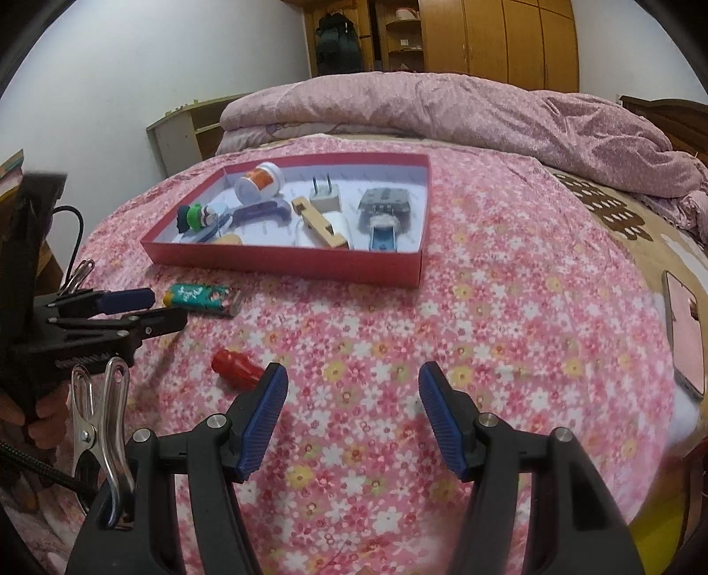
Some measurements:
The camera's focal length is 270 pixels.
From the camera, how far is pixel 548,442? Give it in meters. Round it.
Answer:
0.06 m
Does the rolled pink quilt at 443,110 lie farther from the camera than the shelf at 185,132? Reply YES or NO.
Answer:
NO
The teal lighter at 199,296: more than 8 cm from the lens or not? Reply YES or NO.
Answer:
YES
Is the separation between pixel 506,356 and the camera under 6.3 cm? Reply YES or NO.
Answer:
NO
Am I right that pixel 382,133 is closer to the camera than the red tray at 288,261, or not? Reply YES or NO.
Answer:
NO
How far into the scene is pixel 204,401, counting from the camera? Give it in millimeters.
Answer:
140 mm
